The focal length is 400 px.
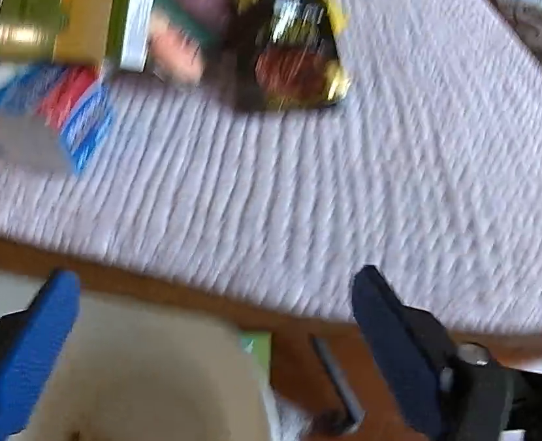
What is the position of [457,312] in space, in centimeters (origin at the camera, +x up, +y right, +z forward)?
(-4.2, 8.2, 16.1)

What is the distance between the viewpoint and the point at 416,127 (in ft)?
0.730

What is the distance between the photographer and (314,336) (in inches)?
6.60

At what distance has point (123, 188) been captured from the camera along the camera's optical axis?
0.190 metres

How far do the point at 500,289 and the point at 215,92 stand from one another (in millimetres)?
192

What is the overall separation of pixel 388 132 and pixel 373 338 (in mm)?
147

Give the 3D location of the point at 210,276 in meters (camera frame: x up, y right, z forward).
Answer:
(-0.024, -0.025, 0.168)

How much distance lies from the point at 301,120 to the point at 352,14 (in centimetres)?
14.6

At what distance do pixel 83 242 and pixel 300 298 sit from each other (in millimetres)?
101

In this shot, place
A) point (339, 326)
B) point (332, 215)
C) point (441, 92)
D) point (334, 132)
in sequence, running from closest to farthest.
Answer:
point (339, 326) → point (332, 215) → point (334, 132) → point (441, 92)

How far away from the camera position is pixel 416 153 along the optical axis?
0.691ft

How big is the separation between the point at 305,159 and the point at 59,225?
0.128 m

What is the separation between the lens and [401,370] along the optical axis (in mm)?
86

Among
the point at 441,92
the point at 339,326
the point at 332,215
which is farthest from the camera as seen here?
the point at 441,92

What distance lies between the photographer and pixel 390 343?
9.3 cm

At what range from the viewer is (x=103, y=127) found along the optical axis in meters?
0.208

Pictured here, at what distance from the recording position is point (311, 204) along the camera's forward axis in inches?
7.44

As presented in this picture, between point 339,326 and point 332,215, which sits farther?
point 332,215

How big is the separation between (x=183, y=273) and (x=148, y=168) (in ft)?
0.206

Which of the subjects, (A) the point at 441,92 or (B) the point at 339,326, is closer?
(B) the point at 339,326

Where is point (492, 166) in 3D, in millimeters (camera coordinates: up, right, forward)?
(27, 130, 208)

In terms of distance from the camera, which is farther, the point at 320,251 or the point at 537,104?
the point at 537,104

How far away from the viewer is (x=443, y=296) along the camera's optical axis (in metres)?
0.165
